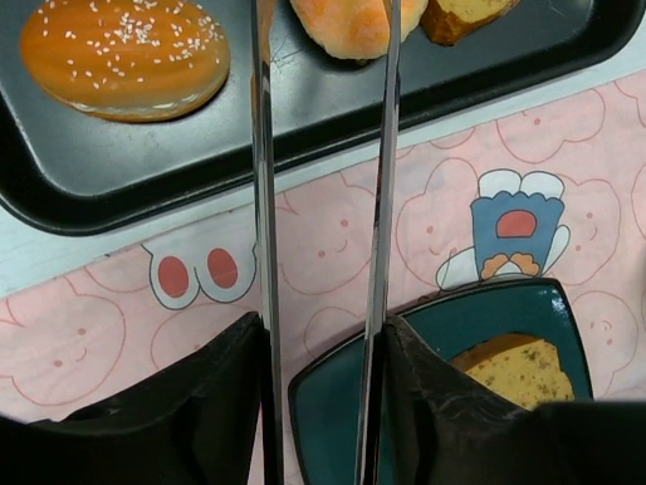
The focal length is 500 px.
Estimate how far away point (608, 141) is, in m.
0.297
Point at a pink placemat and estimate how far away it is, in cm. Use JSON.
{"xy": [645, 148], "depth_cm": 30.4}
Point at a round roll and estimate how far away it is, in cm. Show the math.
Pixel: (122, 50)
Opposite edges: (21, 51), (229, 51)
Apparent size = 229 − 21 = 208 px
Real size ≈ 8.2 cm
Depth = focal length × real size ÷ apparent size = 500 × 8.2 ÷ 208 = 19.7 cm
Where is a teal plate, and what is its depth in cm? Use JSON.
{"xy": [469, 316], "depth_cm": 28.1}
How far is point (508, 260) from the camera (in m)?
0.299
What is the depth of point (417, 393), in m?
0.086
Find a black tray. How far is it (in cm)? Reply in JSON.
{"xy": [76, 174], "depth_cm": 23.9}
